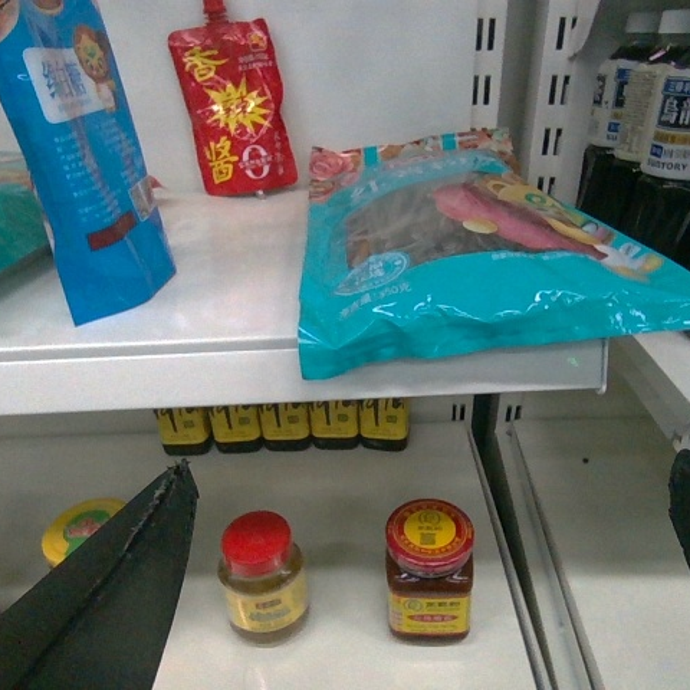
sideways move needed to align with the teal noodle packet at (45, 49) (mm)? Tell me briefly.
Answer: Close to 170 millimetres to the left.
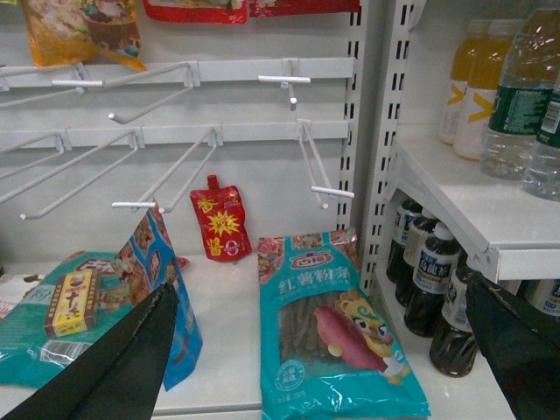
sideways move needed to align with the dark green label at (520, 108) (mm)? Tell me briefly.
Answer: Close to 272 millimetres to the right.
